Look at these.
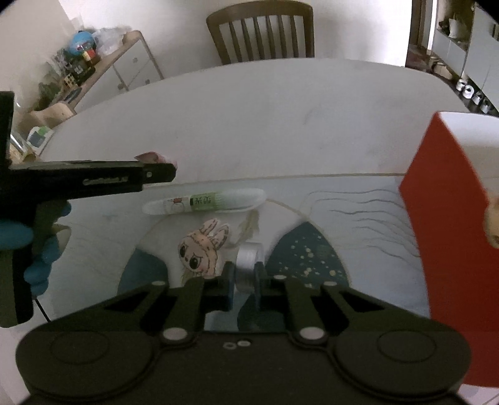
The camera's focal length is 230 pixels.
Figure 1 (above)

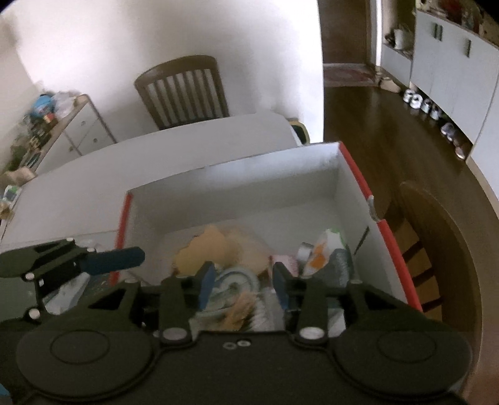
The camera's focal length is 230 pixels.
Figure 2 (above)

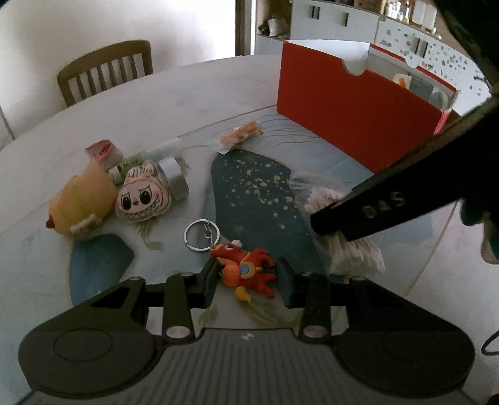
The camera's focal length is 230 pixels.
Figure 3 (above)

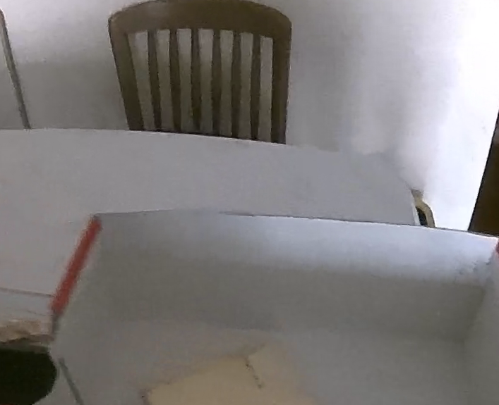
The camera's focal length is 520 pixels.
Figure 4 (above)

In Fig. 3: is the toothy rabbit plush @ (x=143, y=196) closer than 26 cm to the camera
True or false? True.
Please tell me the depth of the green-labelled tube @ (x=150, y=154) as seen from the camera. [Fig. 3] The green-labelled tube @ (x=150, y=154) sits about 22.6 cm away.
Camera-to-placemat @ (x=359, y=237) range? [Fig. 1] Its depth is about 19.3 cm.
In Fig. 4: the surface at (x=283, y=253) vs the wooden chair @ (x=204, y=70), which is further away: The wooden chair @ (x=204, y=70) lies farther out.
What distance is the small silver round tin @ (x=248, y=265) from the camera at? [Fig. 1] About 13.0 cm.
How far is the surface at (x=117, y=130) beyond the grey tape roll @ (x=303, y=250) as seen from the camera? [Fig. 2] The surface at (x=117, y=130) sits 91.9 cm further back.
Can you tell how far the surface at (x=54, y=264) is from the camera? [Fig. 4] Its depth is about 45.1 cm.
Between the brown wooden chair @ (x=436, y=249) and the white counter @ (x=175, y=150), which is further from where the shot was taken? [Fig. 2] The white counter is the more distant one.
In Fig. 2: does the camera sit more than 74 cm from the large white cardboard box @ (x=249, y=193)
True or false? False.
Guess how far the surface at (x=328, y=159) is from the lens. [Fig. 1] I'd estimate 23.9 cm.
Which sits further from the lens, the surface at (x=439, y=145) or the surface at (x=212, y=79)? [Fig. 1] I'd go with the surface at (x=212, y=79).
